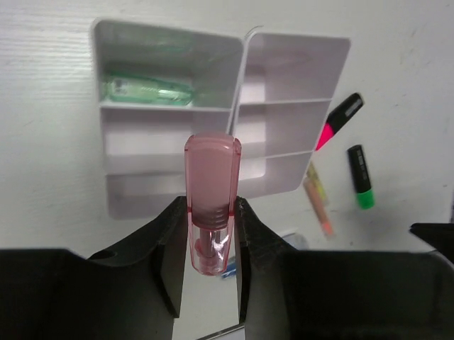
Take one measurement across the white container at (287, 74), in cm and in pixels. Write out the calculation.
Actual span ≈ 22.0 cm
Edge pixels: (101, 118), (318, 135)
Span in the image = sqrt((318 - 101)^2 + (135 - 118)^2) = 218 px
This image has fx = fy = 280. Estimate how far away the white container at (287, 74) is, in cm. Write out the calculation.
Distance from the camera = focal length * actual span / span in the image = 280 * 22.0 / 218 = 28.3 cm
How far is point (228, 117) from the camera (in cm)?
22.1
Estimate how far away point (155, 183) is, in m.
0.318
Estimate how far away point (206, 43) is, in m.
0.196
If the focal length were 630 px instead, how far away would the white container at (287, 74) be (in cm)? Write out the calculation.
Distance from the camera = focal length * actual span / span in the image = 630 * 22.0 / 218 = 63.6 cm
